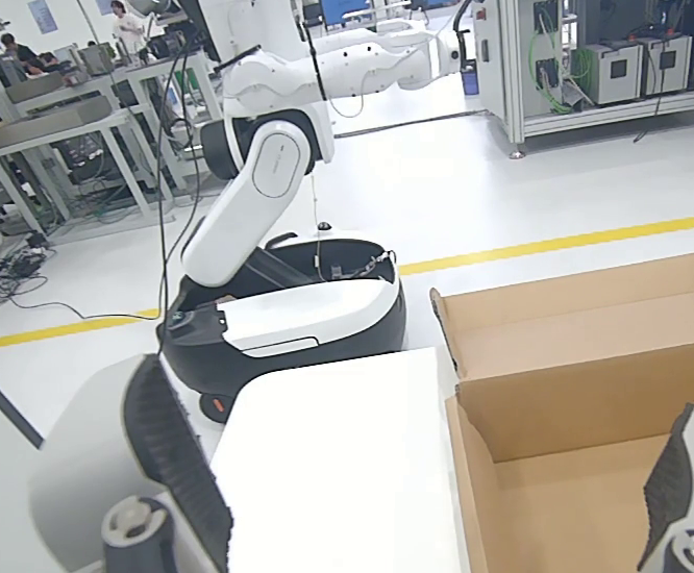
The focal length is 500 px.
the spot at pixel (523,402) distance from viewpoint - 31.1 centimetres.
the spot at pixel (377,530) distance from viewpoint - 30.5 centimetres.
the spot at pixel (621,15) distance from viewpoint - 295.2 centimetres.
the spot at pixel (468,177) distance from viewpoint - 285.5 centimetres.
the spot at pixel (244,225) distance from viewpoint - 138.6 centimetres.
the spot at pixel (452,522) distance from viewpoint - 29.8 centimetres.
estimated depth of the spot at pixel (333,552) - 30.0 centimetres.
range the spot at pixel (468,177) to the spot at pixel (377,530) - 274.2 centimetres.
